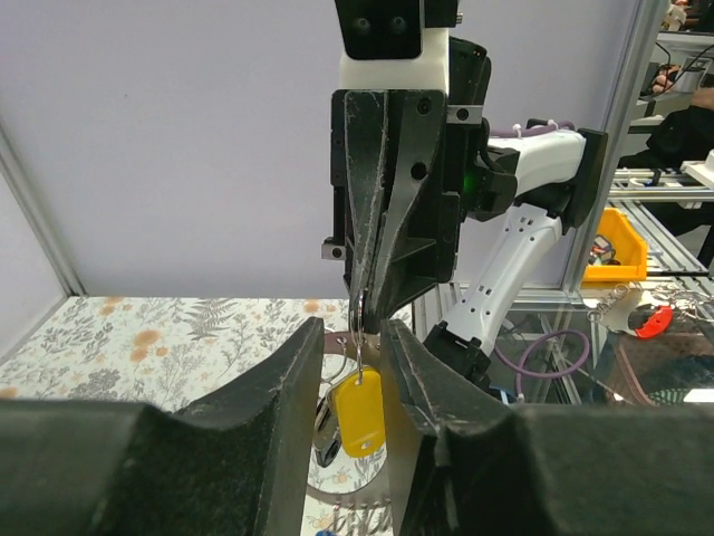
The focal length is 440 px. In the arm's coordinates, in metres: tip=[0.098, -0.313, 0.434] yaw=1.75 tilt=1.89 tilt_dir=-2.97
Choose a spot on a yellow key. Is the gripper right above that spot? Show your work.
Yellow key: pixel (358, 401)
Spot straight below the gripper: (351, 376)
Gap right in the picture ~ 0.002 m
Gap up in the picture ~ -0.006 m
Picture right, in the arm's axes = (cos(yaw), sin(yaw)) = (cos(1.75), sin(1.75)) = (-0.178, 0.984)
Picture up, in the arm's axes = (-sin(yaw), cos(yaw)) = (-0.984, -0.178)
Move = gap right * picture right + gap up * picture up = 0.002 * (-0.178, 0.984) + (-0.006) * (-0.984, -0.178) = (0.006, 0.003) m
Goal = tip + move = (0.098, -0.313) + (0.006, 0.003) = (0.104, -0.310) m
Length of the move = sqrt(0.006**2 + 0.003**2) = 0.007 m
Lined up (within 0.02 m)? 0.007 < 0.02, so yes
